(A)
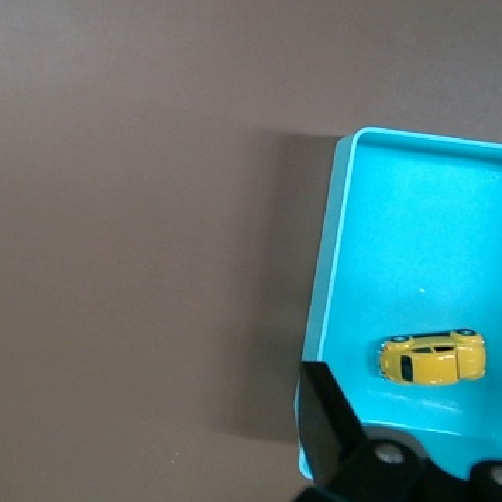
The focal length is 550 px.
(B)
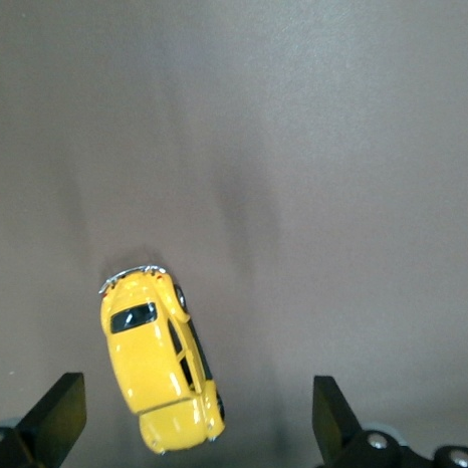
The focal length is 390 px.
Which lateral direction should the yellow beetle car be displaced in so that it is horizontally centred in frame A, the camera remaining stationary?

Left.

